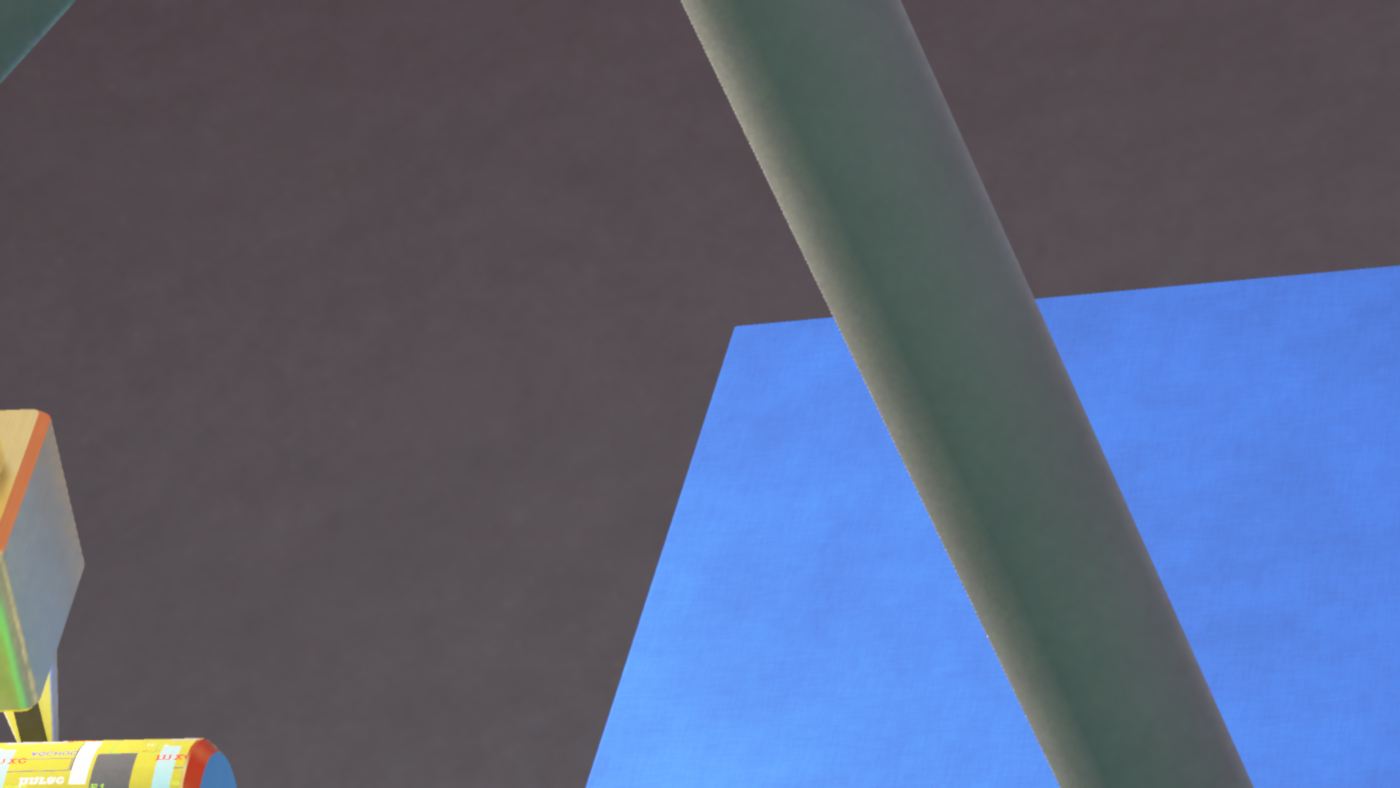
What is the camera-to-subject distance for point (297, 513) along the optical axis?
11.370 feet

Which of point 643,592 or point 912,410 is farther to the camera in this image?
point 643,592

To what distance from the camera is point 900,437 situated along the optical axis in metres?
1.309

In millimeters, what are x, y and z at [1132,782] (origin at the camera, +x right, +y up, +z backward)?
(124, -112, -1372)

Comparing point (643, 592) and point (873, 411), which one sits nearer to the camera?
point (873, 411)

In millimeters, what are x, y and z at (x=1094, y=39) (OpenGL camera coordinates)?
(302, 272, -3654)

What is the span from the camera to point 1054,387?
1.304 metres

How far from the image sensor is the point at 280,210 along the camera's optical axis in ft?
12.431

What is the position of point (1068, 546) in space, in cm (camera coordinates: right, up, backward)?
(10.2, -4.2, -132.3)

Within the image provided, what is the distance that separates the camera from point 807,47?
1220mm

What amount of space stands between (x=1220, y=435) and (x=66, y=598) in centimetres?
66.2

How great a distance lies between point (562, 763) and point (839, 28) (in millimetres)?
1977

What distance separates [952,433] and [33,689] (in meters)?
0.271

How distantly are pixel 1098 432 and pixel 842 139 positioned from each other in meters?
0.713

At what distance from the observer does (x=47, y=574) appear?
1360mm

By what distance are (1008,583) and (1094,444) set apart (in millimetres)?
46

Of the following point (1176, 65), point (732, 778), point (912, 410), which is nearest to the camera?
point (912, 410)

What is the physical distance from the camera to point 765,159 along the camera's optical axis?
125.3 cm

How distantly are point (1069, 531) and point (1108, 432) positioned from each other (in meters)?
0.615

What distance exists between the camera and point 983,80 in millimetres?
3653

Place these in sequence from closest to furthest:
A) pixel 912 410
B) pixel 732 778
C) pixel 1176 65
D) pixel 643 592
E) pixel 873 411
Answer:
pixel 912 410 < pixel 732 778 < pixel 873 411 < pixel 643 592 < pixel 1176 65

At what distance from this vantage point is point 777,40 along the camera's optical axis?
1218mm
